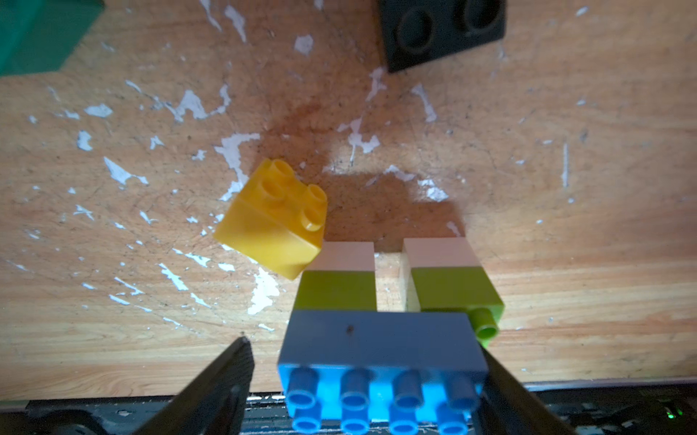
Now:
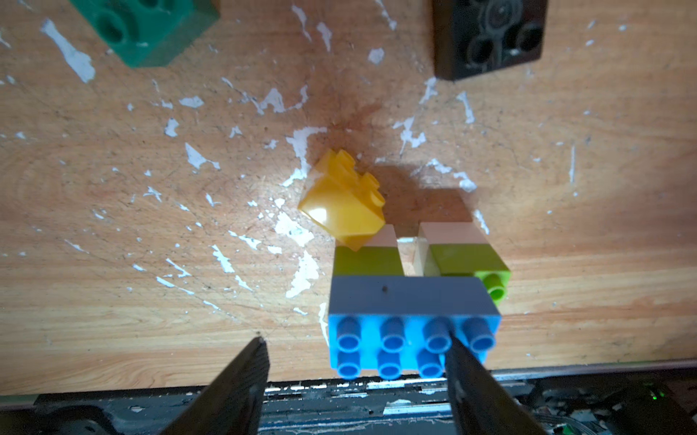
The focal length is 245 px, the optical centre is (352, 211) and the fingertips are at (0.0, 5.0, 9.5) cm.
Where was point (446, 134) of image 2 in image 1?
[404, 135]
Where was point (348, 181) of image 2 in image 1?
[269, 202]
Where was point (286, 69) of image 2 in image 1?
[198, 66]
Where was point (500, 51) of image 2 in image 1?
[445, 30]
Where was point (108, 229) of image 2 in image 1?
[47, 248]
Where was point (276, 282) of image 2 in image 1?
[235, 299]
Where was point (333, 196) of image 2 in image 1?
[249, 222]
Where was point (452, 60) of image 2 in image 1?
[386, 44]
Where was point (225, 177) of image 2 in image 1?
[156, 193]
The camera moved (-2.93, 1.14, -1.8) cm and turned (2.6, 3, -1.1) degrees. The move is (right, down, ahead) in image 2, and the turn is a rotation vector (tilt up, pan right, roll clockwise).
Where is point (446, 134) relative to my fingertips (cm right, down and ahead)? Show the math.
Same point in image 1: (404, 135)
Lens distortion: small
With the camera's turn undone = (404, 135) rotated by (-2.6, -3, 1.1) degrees = (391, 149)
Disparity in x = 391 - 446 = -55 px
Pixels from centre = 391 - 352 = 39 px
Depth = (focal length * move right - pixels from centre * move ahead) / disparity = (245 * (-2.93) - 39 * (-1.8)) / (-55) = (-717.85 - (-70.2)) / (-55) = -647.65 / (-55) = 11.8 cm
Right of the camera ~ 4.5 cm
Down from the camera ~ -3.5 cm
From the fingertips = (right, down, depth) - fingertips = (4.5, -3.5, 11.8) - (0.0, 5.0, 9.5) = (4.5, -8.5, 2.3) cm
Would closing now pinch that exact spot? no
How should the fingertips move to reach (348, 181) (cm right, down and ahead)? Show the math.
Same point in image 1: (269, 202)
Lens distortion: small
With the camera's turn undone = (269, 202) rotated by (-2.6, -3, 1.1) degrees = (255, 211)
Disparity in x = 255 - 348 = -93 px
Pixels from centre = 255 - 352 = -97 px
Depth = (focal length * move right - pixels from centre * move ahead) / disparity = (245 * (-2.93) - (-97) * (-1.8)) / (-93) = (-717.85 - 174.6) / (-93) = -892.45 / (-93) = 9.6 cm
Right of the camera = (x - centre x) * depth / focal length = (348 - 352) * 9.6 / 245 = -0.2 cm
Down from the camera = (y - centre y) * depth / focal length = (181 - 211) * 9.6 / 245 = -1.2 cm
From the fingertips = (right, down, depth) - fingertips = (-0.2, -1.2, 9.6) - (0.0, 5.0, 9.5) = (-0.2, -6.2, 0.1) cm
Would closing now pinch that exact spot? no
